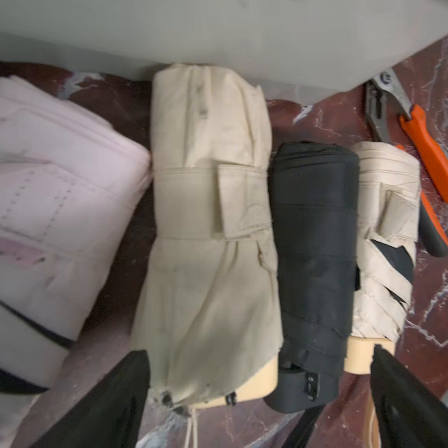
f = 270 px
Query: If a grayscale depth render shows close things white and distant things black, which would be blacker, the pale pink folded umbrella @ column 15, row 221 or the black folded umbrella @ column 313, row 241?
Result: the black folded umbrella
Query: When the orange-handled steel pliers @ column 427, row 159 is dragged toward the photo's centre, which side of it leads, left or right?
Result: left
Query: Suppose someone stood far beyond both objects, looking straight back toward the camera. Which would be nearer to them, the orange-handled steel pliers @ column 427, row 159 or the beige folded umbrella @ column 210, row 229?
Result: the orange-handled steel pliers
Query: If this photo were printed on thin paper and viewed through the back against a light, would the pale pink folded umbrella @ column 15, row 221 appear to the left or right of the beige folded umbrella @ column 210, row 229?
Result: right
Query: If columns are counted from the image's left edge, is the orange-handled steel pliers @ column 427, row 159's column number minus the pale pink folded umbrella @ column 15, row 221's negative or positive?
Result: positive
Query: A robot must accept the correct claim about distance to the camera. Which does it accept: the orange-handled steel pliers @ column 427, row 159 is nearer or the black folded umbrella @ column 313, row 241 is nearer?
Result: the black folded umbrella is nearer
